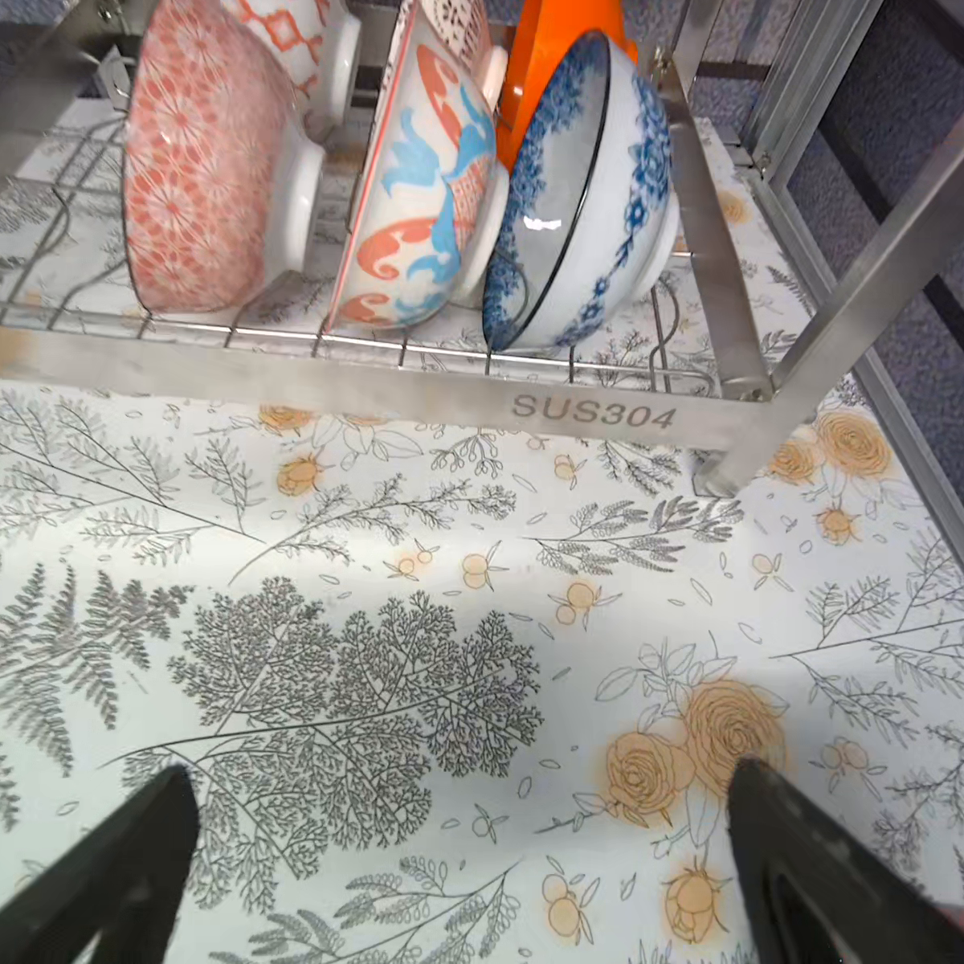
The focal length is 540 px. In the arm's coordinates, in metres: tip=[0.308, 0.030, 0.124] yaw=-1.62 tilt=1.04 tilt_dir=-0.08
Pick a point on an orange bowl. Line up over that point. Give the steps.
Orange bowl: at (528, 75)
Spot straight below the gripper: (441, 829)
Gap right in the image ~ 0.029 m
Gap up in the image ~ 0.286 m
Image right, in the arm's axes = (cos(yaw), sin(yaw)) = (cos(-1.62), sin(-1.62)) = (-0.049, -0.999)
Image up, in the arm's axes = (-sin(yaw), cos(yaw)) = (0.999, -0.049)
Move = gap right * image right + gap up * image up = 0.029 * (-0.049, -0.999) + 0.286 * (0.999, -0.049) = (0.284, -0.043) m
Goal = tip + move = (0.308, 0.030) + (0.284, -0.043) = (0.592, -0.013) m
Distance to move = sqrt(0.284**2 + (-0.043)**2) = 0.287 m
Lined up already (within 0.02 m)? 0.287 >= 0.02, so no
